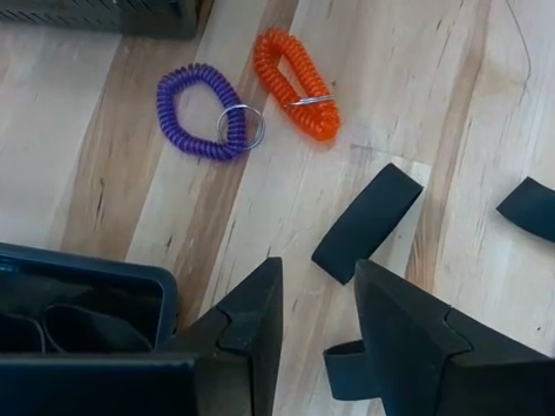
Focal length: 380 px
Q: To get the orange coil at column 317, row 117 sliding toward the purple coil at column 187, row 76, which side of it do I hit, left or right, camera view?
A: right
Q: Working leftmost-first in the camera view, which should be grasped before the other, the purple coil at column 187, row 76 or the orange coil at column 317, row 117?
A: the purple coil
